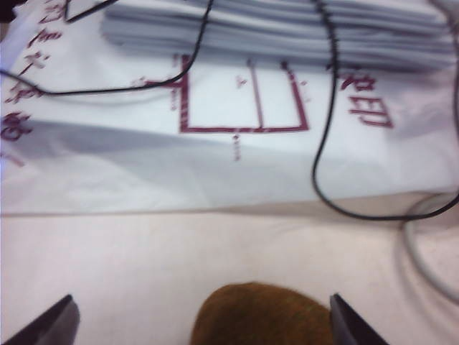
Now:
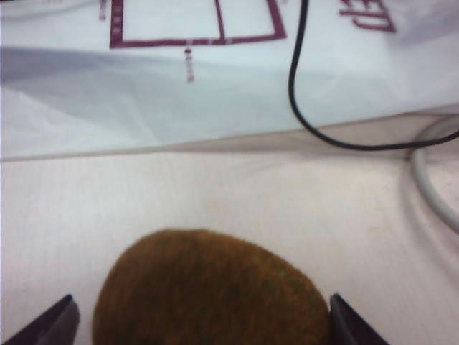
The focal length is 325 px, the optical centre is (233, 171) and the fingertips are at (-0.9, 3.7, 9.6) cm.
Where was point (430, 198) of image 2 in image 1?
[418, 261]
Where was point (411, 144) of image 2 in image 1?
[404, 217]
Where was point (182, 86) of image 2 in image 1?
[231, 164]
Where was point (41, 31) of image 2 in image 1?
[127, 116]
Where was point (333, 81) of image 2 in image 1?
[344, 166]
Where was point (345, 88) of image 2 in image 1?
[353, 172]
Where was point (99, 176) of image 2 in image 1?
[164, 230]
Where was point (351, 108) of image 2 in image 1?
[358, 187]
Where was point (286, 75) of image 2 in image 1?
[310, 159]
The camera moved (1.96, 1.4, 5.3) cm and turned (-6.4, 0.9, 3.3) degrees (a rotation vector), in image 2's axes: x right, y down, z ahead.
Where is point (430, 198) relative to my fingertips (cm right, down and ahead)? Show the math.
In image 1: (418, 261)
Lens distortion: small
Corrected for the turn = (418, 261) rotated by (6.4, -0.9, -3.3) degrees = (411, 212)
Disparity in x = 411 - 430 = -19 px
Pixels from centre = 411 - 233 = 178 px
Depth = (focal length · move right - pixels from centre · move ahead) / disparity = (325 · 1.96 - 178 · 5.3) / (-19) = (637 - 943.4) / (-19) = -306.4 / (-19) = 16.1 cm
Right of the camera = (x - centre x) · depth / focal length = (430 - 233) · 16.1 / 325 = 9.8 cm
Down from the camera = (y - centre y) · depth / focal length = (198 - 171) · 16.1 / 325 = 1.3 cm
Offset = (right, down, depth) - fingertips = (9.8, 1.3, 16.1) - (-0.9, 3.7, 9.6) = (10.7, -2.4, 6.5) cm
Between the fingers? no
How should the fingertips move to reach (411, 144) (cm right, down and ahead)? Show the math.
In image 1: (404, 217)
Lens distortion: small
Corrected for the turn = (404, 217) rotated by (6.4, -0.9, -3.3) degrees = (398, 171)
Disparity in y = 171 - 144 = 27 px
Pixels from centre = 171 - 171 = 0 px
Depth = (focal length · move down - pixels from centre · move ahead) / disparity = (325 · 1.4 - 0 · 5.3) / 27 = (455 - 0) / 27 = 455 / 27 = 16.9 cm
Right of the camera = (x - centre x) · depth / focal length = (411 - 233) · 16.9 / 325 = 9.3 cm
Down from the camera = (y - centre y) · depth / focal length = (144 - 171) · 16.9 / 325 = -1.4 cm
Offset = (right, down, depth) - fingertips = (9.3, -1.4, 16.9) - (-0.9, 3.7, 9.6) = (10.2, -5.1, 7.3) cm
Between the fingers? no
